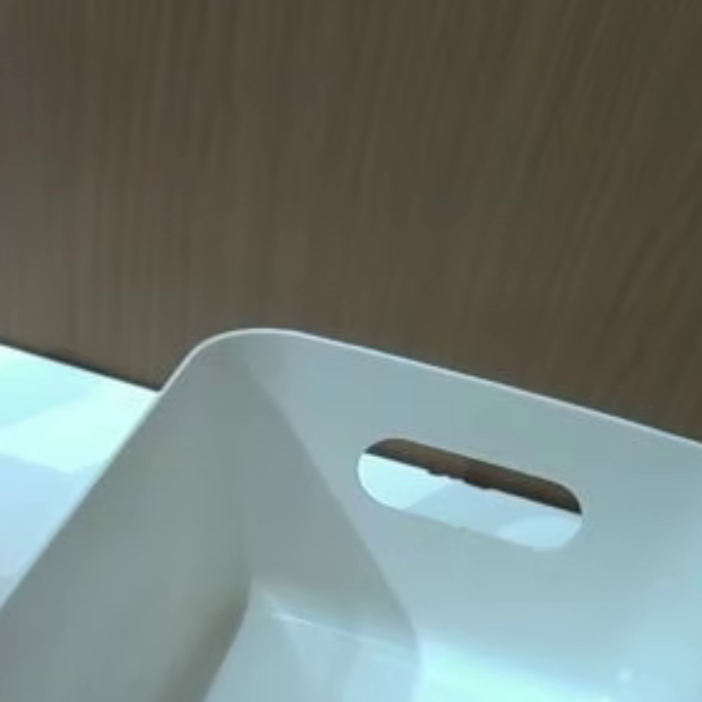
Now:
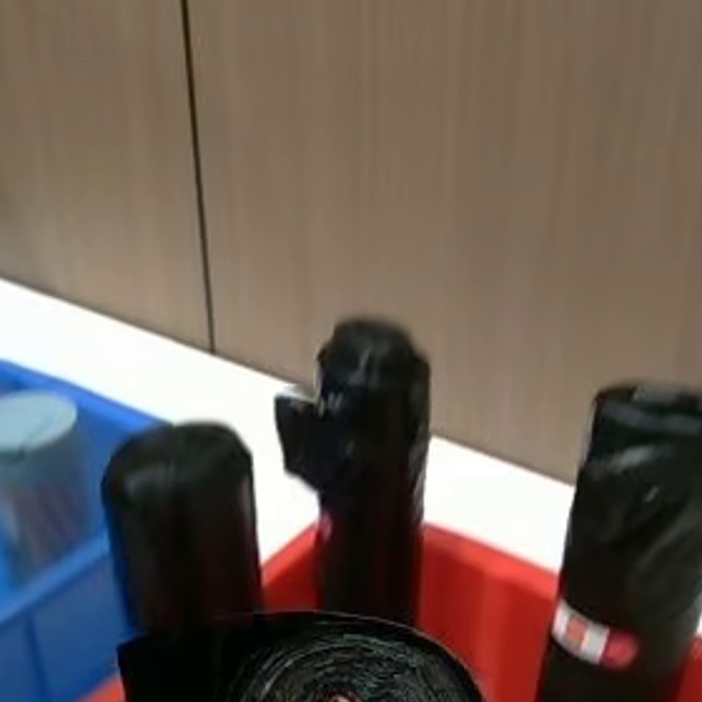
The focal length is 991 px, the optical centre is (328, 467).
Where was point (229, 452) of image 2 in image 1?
out of view
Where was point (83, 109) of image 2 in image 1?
out of view
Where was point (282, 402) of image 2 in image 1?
out of view
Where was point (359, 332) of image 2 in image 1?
out of view
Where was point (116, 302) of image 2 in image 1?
out of view
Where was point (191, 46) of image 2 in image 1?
out of view
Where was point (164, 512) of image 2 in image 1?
out of view
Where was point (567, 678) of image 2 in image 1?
out of view
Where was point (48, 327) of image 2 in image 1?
out of view
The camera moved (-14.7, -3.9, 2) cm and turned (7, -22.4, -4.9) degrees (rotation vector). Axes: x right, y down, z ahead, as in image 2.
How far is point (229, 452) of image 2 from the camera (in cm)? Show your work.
Same point in image 1: out of view, so can't triangulate
Depth ≈ 26.4 cm
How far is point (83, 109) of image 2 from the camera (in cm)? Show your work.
Same point in image 1: out of view, so can't triangulate
Depth ≈ 63.6 cm
